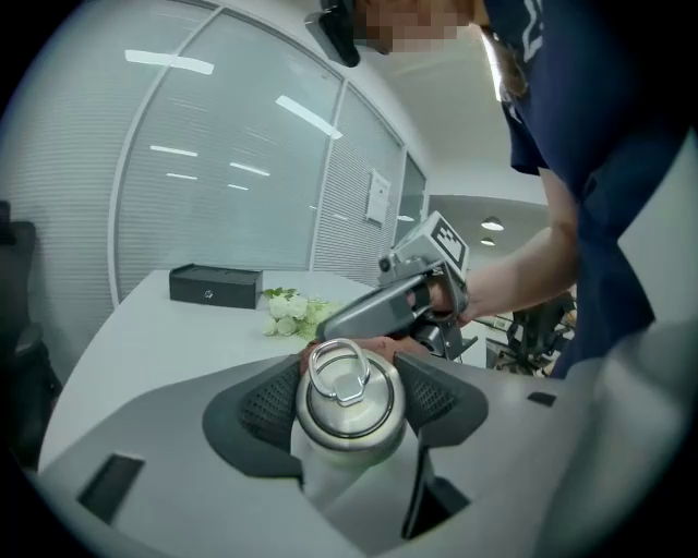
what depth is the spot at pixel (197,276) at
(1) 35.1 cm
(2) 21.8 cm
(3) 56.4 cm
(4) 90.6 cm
1
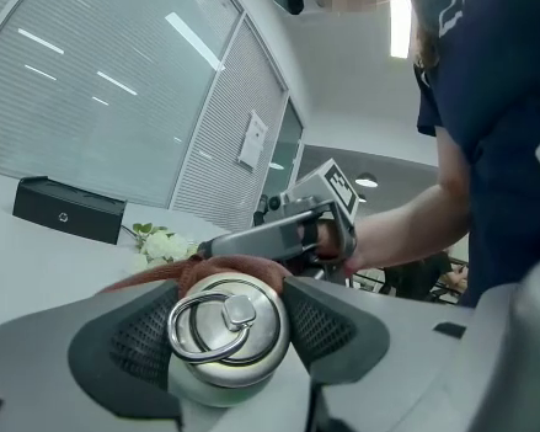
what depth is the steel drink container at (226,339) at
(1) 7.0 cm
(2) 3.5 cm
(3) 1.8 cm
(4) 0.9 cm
1
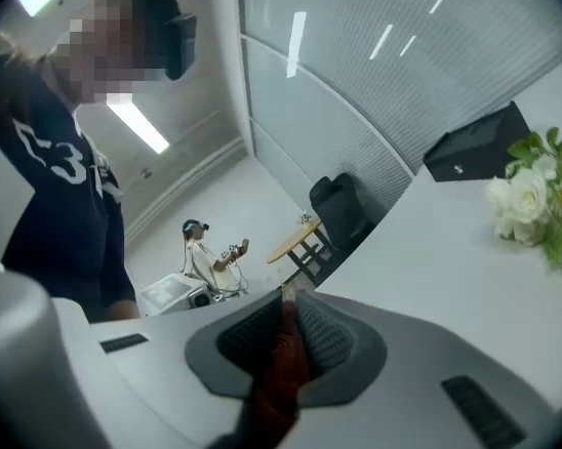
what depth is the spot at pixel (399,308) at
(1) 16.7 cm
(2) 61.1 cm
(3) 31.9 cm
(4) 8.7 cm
1
